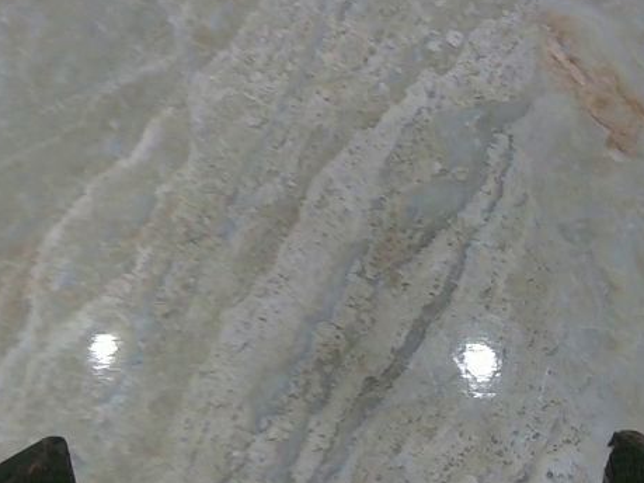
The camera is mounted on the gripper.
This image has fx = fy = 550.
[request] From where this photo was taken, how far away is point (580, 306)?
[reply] about 0.16 metres
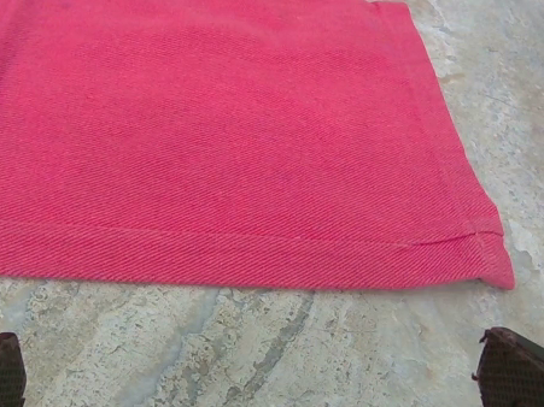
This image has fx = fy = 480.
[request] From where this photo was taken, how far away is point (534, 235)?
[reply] about 0.23 metres
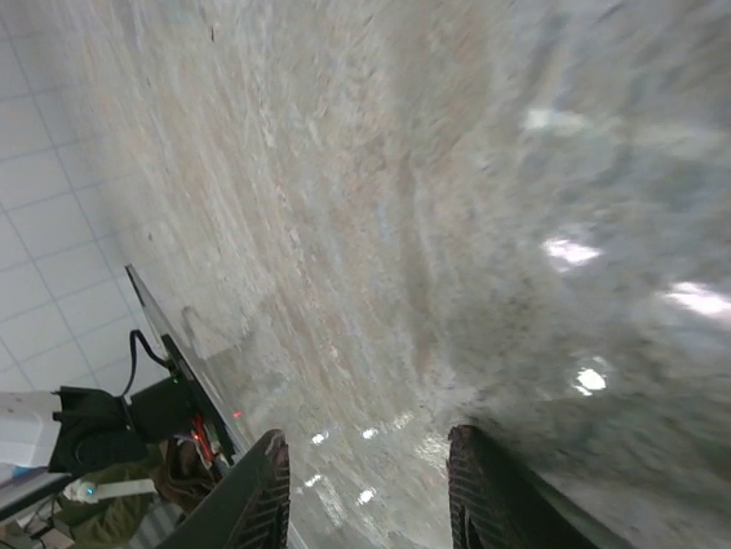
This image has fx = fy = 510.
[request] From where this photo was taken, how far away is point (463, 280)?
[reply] about 0.08 metres
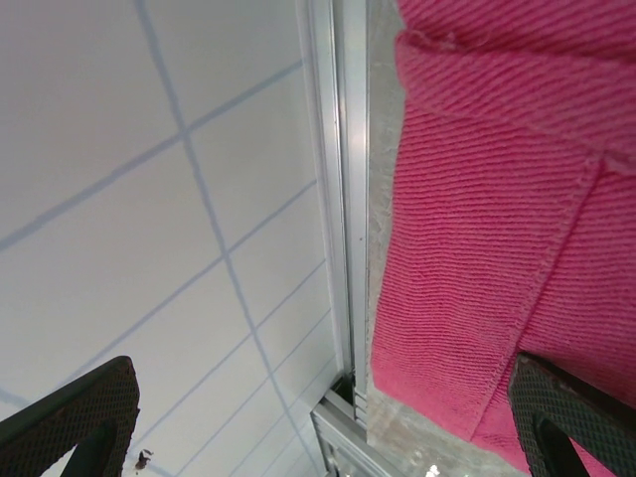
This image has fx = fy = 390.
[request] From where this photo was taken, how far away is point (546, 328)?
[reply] about 0.09 metres
